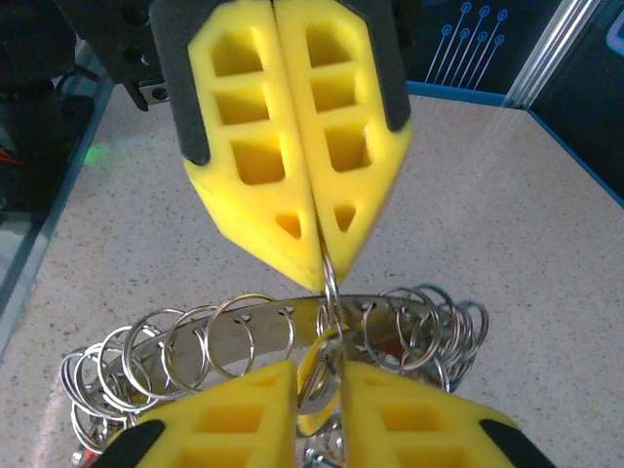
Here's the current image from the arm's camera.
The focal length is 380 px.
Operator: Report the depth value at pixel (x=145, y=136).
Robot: 0.432 metres from the camera.
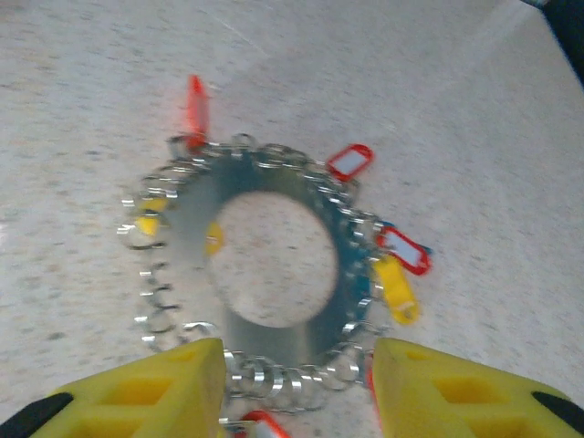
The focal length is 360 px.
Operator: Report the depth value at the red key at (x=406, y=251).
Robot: 0.260 metres from the camera.
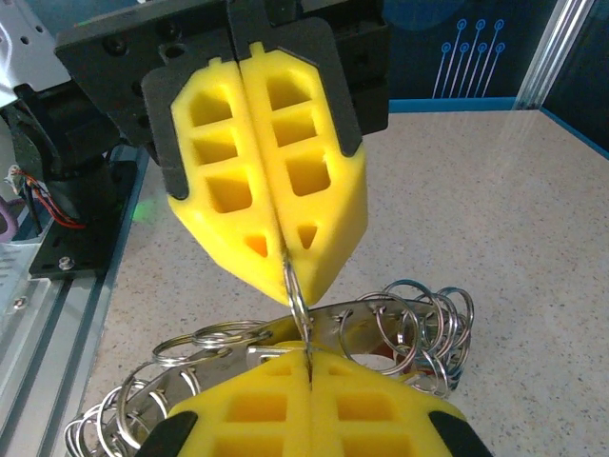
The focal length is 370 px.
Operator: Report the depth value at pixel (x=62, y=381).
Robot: 0.287 metres from the camera.
